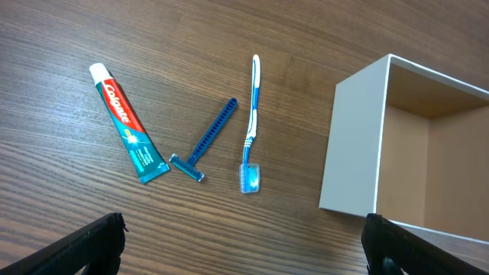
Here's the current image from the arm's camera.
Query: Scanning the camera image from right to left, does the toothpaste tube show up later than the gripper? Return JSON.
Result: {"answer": "yes"}
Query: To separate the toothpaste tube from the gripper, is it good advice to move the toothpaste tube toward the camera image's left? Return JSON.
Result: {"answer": "yes"}
